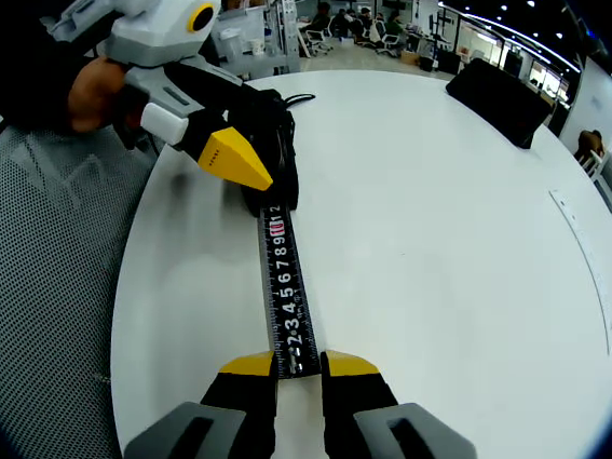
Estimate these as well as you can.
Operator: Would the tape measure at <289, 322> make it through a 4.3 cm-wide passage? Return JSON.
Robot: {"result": true}
